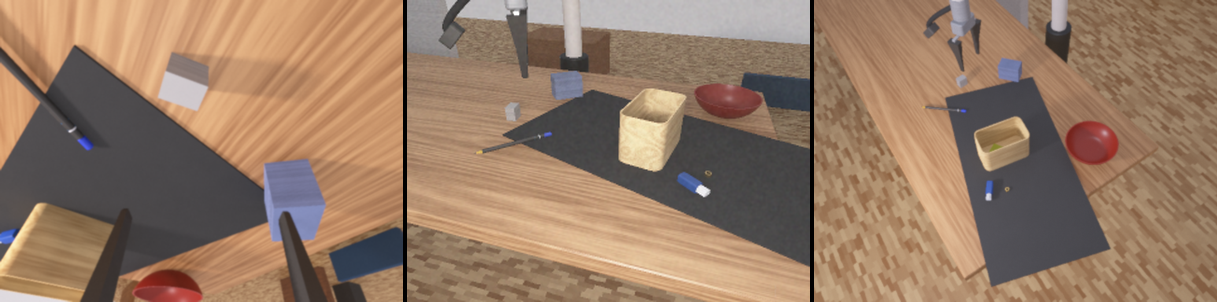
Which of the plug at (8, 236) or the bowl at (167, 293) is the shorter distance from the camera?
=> The plug.
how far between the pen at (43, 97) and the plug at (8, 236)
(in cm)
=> 29 centimeters.
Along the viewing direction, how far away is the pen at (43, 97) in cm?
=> 17 centimeters.
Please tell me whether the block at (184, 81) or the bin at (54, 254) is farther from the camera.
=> The bin.
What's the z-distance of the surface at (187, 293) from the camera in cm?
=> 49 centimeters.
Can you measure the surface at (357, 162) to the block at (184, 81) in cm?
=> 19 centimeters.
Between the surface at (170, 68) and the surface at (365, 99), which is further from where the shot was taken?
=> The surface at (365, 99).
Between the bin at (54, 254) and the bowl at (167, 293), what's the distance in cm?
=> 32 centimeters.
